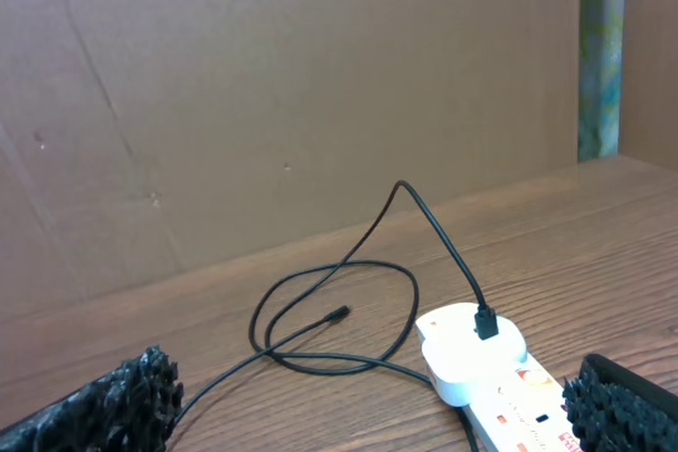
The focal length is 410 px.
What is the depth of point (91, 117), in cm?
51.9
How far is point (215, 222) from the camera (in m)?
0.597
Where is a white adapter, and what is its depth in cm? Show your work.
Location: (491, 381)
Edge pixels: (465, 410), (533, 359)
Span in the image = √((533 − 465)² + (410 − 359)²) = 85 px
Actual span ≈ 6.1 cm
Distance from the camera = focal length × actual span / span in the image = 410 × 6.1 / 85 = 29.4 cm
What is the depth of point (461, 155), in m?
0.634
